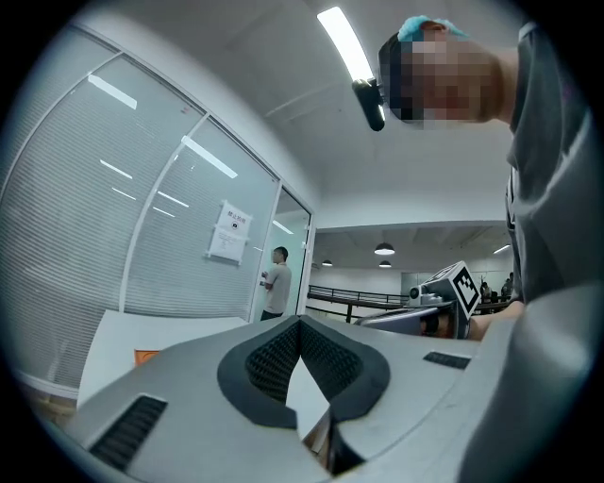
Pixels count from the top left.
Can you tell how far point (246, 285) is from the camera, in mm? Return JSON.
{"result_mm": 1278}
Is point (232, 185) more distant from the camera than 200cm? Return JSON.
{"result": false}
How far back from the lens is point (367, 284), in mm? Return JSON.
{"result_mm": 5637}
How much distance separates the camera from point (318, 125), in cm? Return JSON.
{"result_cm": 194.7}
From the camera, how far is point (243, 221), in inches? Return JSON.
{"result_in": 49.4}
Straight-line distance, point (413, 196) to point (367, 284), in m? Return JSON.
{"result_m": 4.809}
